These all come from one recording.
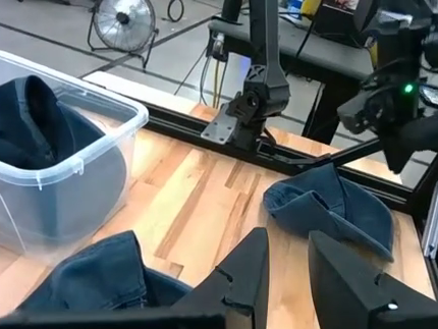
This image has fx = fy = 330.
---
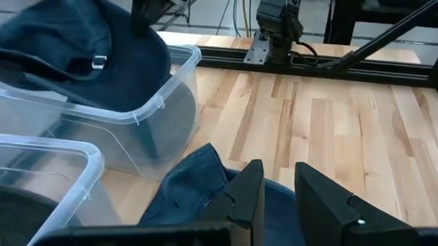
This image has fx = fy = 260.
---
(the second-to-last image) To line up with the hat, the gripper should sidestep right.
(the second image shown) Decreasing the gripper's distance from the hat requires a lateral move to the left.
